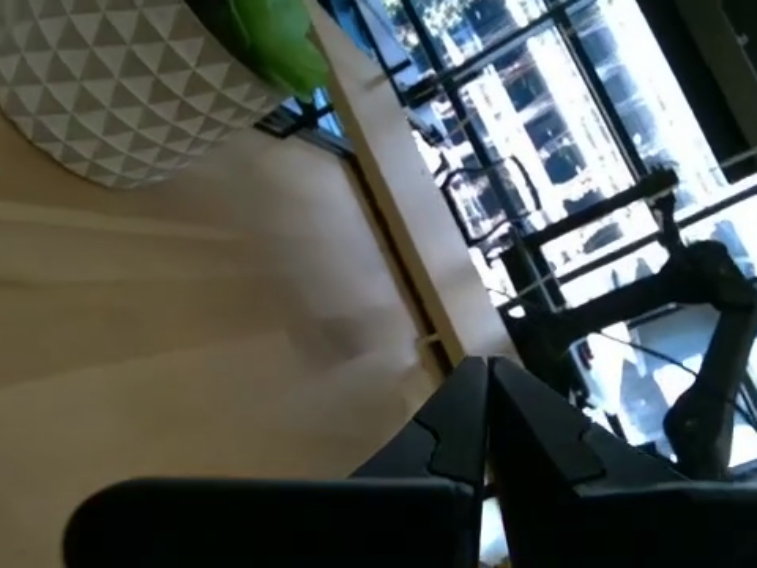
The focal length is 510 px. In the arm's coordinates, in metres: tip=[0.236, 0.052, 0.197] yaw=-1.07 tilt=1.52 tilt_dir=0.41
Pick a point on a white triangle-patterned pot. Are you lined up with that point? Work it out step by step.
White triangle-patterned pot: pixel (112, 79)
Spot straight below the gripper: left of the picture
Offset right in the picture ≈ -0.127 m, ignoring height (the point only appears right of the landing spot because of the viewpoint)
Offset up in the picture ≈ 0.194 m
Picture right, in the arm's axes = (cos(yaw), sin(yaw)) = (cos(-1.07), sin(-1.07)) = (0.480, -0.877)
Picture up, in the arm's axes = (-sin(yaw), cos(yaw)) = (0.877, 0.480)
Move = offset right · picture right + offset up · picture up = -0.127 · (0.480, -0.877) + 0.194 · (0.877, 0.480) = (0.109, 0.204) m
Target = tip + move = (0.236, 0.052) + (0.109, 0.204) = (0.345, 0.256) m
Length of the move = √(0.109² + 0.204²) = 0.231 m
Lined up (within 0.02 m)? 0.231 ≥ 0.02, so no
